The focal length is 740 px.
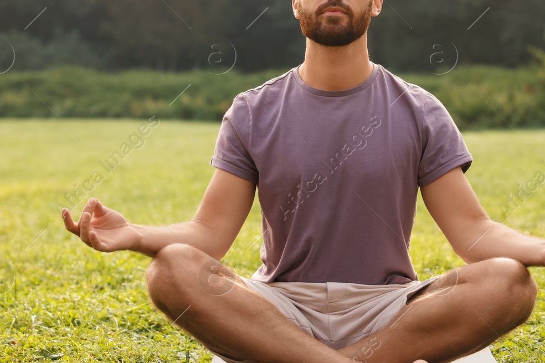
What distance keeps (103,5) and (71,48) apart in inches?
162

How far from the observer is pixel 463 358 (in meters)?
3.29

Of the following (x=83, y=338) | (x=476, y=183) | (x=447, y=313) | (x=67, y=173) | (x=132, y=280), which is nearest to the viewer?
(x=447, y=313)

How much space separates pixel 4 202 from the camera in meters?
9.02

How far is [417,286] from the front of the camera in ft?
9.69

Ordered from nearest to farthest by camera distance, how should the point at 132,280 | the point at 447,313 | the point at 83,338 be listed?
the point at 447,313, the point at 83,338, the point at 132,280

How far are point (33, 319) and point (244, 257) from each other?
1.88 m

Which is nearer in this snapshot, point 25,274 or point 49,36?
point 25,274

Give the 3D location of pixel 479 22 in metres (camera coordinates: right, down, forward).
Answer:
(9.85, -7.56, 34.36)

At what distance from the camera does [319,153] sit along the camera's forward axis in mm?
3024

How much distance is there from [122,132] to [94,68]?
16.7 metres

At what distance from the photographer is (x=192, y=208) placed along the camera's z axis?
8112 mm

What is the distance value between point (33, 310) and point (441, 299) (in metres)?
2.47

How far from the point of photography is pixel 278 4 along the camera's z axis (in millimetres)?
36756

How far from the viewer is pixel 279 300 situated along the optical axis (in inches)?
118

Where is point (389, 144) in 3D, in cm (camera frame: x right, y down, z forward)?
(48, -15, 301)

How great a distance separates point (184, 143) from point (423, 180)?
547 inches

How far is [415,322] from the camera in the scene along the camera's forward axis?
2.77m

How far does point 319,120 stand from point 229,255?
2.80 metres

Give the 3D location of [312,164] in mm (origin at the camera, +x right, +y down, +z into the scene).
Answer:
(165, -72, 3015)

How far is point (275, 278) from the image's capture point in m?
3.16

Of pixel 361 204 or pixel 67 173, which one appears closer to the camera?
pixel 361 204

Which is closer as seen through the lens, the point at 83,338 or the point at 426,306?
the point at 426,306
